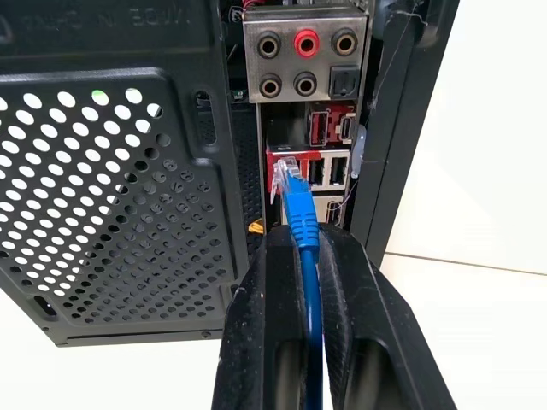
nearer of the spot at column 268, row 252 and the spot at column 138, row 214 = spot at column 268, row 252
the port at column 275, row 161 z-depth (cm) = 13.0
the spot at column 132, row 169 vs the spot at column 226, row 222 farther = spot at column 226, row 222
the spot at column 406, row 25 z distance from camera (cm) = 10.0
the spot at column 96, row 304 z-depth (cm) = 17.2
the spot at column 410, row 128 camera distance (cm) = 12.1
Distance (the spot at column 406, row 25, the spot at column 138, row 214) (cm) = 11.7
